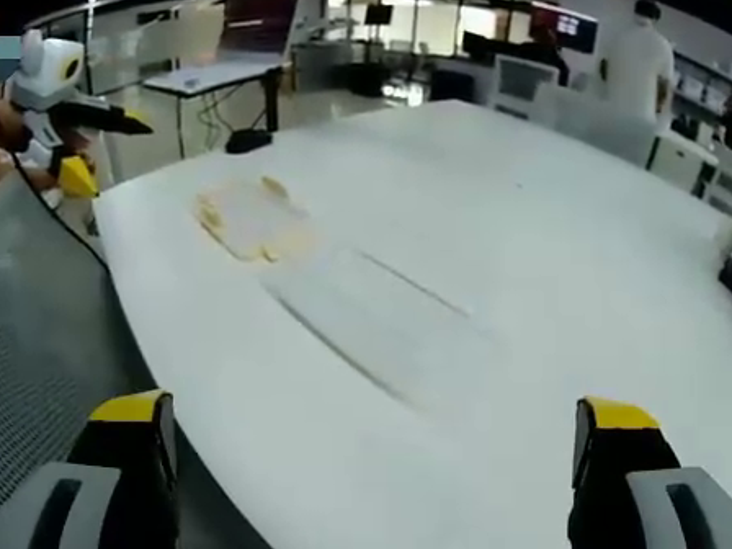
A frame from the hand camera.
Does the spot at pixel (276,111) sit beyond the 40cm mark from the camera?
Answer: yes
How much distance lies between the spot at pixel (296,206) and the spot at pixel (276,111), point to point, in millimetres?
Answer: 593
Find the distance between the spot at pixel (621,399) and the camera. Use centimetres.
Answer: 22.6
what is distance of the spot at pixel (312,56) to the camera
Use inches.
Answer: 165.9
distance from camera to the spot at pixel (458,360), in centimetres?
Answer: 26.7
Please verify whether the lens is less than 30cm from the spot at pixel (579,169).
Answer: no
